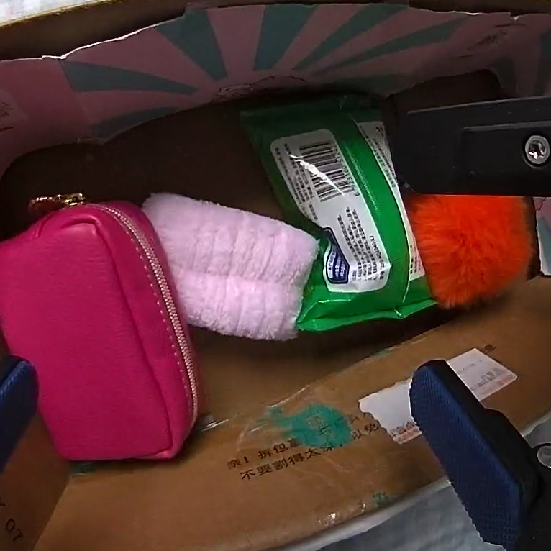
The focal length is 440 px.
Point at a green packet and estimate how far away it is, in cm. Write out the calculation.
Position in the image: (324, 150)
Edges: (307, 101), (367, 320)
Apparent size = sqrt((367 - 307)**2 + (320 - 101)**2) = 227 px
Physical size ~ 10.5 cm
Depth = focal length * physical size / apparent size = 440 * 10.5 / 227 = 20.4 cm
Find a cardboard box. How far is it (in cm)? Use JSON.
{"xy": [283, 459], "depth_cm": 15.5}
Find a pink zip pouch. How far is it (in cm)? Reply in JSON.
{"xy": [83, 296], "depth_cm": 14.7}
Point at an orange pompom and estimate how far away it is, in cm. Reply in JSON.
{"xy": [475, 244], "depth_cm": 18.0}
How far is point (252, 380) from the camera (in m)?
0.213
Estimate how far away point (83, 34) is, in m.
0.117
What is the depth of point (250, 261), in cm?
16.8
